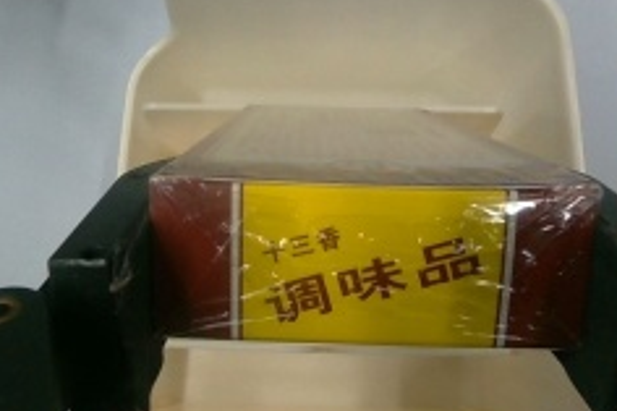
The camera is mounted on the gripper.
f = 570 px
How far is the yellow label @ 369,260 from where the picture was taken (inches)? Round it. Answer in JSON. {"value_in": 3}
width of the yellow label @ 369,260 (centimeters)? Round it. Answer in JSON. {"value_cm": 2}
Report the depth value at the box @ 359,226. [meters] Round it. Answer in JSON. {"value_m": 0.07}
